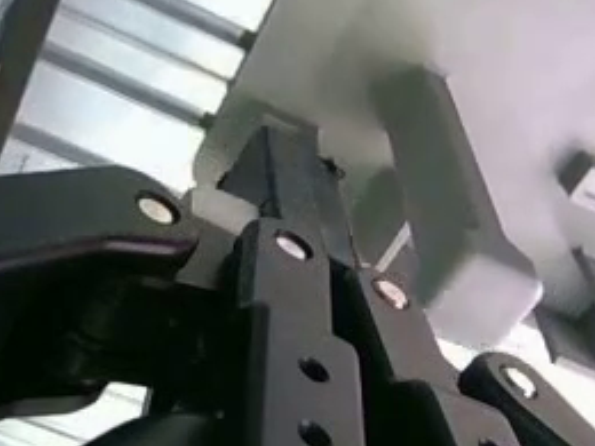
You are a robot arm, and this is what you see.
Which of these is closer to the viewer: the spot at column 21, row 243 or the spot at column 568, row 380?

spot at column 21, row 243

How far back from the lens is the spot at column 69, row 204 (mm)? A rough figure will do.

107

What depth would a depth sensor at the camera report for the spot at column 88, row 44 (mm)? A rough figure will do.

362

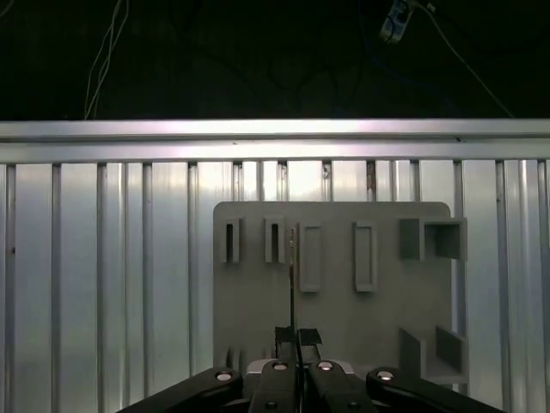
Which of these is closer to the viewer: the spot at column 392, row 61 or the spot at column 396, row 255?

spot at column 396, row 255

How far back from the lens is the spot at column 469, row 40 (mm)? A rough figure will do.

1170

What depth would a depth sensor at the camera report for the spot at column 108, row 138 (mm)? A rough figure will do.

300

